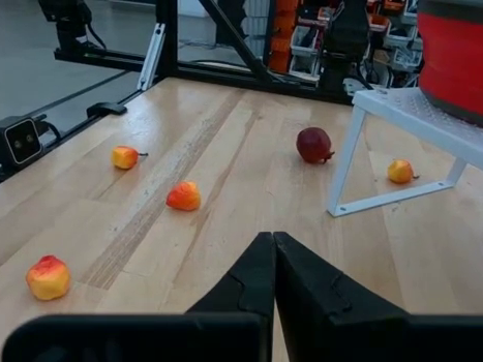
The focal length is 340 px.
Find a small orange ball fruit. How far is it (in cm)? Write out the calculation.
Location: (47, 277)
Opposite edges: (39, 260), (57, 297)
Size in pixels = sqrt((57 - 39)^2 + (297 - 260)^2) = 41 px
Real size: about 3.0 cm
Depth = focal length * real size / size in pixels = 340 * 3.0 / 41 = 24.9 cm
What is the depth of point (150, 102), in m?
0.608
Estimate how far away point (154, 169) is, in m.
0.420
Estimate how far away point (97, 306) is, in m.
0.247
